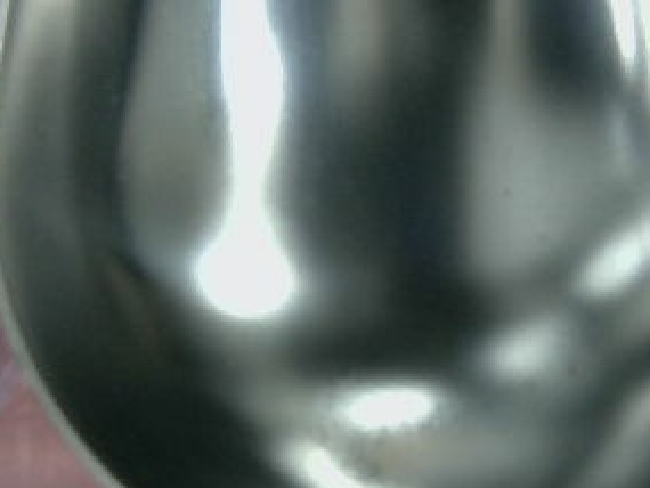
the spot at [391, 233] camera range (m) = 0.128
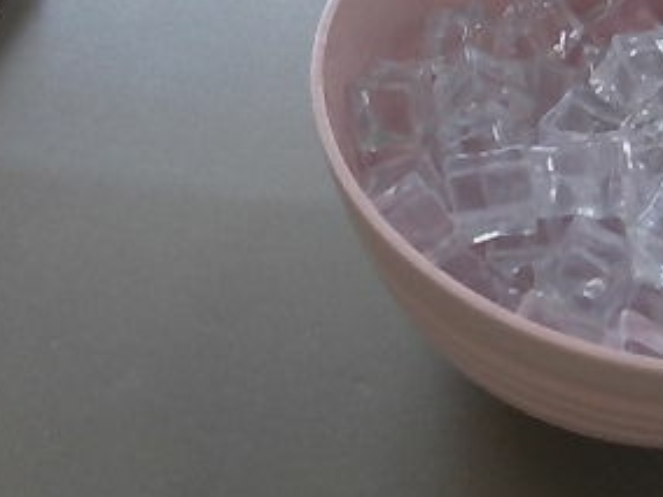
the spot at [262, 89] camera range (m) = 0.430
